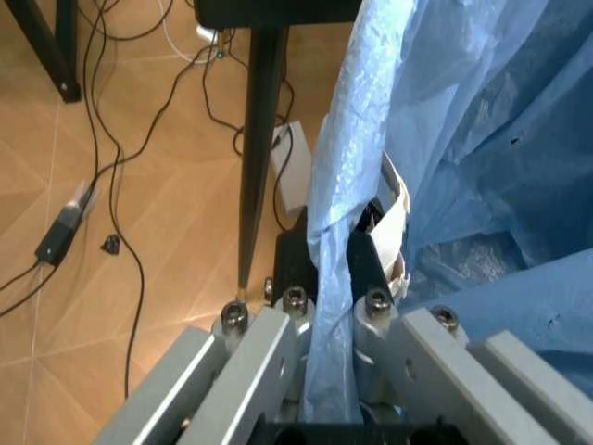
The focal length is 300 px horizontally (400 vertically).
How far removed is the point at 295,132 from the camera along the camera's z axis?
1.061 metres

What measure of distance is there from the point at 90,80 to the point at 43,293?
55.9cm

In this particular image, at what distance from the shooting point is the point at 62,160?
0.924m

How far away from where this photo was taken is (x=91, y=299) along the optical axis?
80.4 cm

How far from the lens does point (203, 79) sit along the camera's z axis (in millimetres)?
1055

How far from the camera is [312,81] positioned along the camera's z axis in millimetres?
1151

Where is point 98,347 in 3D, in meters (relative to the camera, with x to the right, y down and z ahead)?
(-0.506, 0.234, 0.769)

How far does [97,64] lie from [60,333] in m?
0.696

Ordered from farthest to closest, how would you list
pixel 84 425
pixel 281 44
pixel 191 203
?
pixel 191 203 > pixel 84 425 > pixel 281 44

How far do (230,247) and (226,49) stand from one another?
0.582 meters

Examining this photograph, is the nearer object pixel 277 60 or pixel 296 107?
pixel 277 60

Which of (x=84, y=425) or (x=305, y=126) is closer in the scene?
(x=84, y=425)

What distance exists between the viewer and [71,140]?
946 millimetres

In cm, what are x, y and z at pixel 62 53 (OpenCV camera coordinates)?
(-77.4, -43.2, 98.7)

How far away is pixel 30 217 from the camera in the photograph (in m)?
0.867

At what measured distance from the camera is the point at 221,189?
93.2 centimetres

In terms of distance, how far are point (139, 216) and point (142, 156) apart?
16.0cm
